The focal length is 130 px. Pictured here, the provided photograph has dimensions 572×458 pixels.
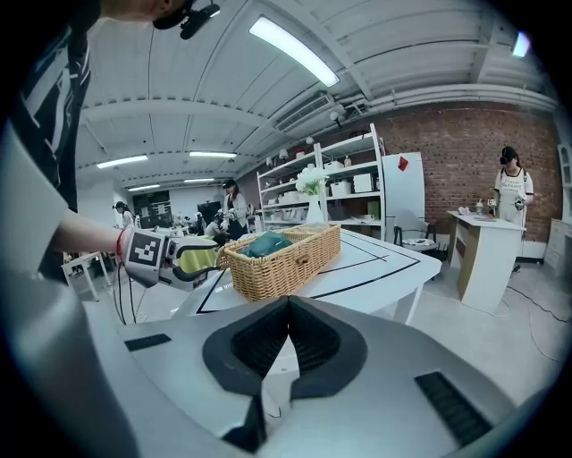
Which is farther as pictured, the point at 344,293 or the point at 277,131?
the point at 277,131

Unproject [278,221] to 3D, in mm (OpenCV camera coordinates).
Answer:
(-258, -209, 3404)

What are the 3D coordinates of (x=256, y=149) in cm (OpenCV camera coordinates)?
(-105.6, -259.6, 394.2)

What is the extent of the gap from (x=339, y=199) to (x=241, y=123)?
2728mm

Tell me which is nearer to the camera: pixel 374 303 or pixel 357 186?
pixel 374 303

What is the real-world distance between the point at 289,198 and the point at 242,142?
2207mm

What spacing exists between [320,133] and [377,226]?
2.377m

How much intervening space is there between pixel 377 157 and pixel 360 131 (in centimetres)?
53.2

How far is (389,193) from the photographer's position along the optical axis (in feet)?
5.115

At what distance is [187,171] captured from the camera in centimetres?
421.1

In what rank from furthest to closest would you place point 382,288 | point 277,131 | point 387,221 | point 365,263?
1. point 277,131
2. point 387,221
3. point 365,263
4. point 382,288

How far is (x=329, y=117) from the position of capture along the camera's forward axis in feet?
6.872

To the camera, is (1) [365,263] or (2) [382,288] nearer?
(2) [382,288]

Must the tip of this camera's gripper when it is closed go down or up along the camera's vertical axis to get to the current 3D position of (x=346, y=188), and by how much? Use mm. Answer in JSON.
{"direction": "up", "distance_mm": 743}

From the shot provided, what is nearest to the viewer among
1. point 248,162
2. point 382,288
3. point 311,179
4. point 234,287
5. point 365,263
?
point 382,288

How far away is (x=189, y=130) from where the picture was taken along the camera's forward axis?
212.5cm

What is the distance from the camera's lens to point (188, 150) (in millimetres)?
2915

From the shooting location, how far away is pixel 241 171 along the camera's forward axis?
5254mm

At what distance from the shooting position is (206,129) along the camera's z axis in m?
2.302

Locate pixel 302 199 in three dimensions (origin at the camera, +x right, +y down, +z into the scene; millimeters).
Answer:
(289, -613, 2729)

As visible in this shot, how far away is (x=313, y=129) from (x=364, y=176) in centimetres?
174.7

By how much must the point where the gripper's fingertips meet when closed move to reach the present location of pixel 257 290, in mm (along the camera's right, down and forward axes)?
(-41, 42, 92)

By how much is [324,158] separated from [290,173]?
1.235 meters

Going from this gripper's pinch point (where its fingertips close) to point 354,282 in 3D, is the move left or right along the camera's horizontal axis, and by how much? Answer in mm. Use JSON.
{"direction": "right", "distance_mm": 142}

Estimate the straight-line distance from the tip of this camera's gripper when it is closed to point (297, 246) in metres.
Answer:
0.135

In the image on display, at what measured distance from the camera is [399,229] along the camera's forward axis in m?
1.208

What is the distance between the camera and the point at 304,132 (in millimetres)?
2708
